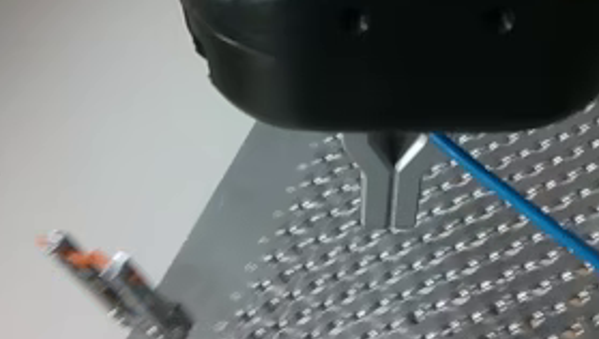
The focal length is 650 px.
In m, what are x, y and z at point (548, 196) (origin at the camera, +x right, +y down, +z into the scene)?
(0.150, 0.016, 0.386)

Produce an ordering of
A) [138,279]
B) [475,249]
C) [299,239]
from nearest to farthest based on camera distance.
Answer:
1. [138,279]
2. [475,249]
3. [299,239]

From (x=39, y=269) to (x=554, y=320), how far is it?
323mm

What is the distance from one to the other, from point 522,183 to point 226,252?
0.615 feet

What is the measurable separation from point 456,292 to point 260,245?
12.1 centimetres

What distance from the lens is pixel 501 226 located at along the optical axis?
380 mm

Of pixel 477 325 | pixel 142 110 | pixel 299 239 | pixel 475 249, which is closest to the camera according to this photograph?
pixel 477 325

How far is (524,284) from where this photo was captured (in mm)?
355

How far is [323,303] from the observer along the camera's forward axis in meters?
0.371

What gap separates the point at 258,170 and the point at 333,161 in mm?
51

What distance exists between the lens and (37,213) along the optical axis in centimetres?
47.1

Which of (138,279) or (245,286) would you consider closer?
(138,279)

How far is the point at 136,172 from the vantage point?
479 mm

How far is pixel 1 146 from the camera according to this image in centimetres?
52.1

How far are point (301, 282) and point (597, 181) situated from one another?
0.622ft

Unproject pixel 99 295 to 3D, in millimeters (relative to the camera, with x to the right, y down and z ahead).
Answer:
(-73, 46, 245)

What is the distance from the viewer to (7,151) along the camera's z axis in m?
0.517

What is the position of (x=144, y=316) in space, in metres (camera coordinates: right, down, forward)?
(-0.056, 0.054, 0.241)

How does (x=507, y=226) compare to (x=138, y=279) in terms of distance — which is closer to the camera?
(x=138, y=279)

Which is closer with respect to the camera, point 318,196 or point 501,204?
point 501,204

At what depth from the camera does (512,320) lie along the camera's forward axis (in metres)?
0.344

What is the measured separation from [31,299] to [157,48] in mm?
237

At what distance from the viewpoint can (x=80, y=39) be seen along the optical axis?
1.941 ft
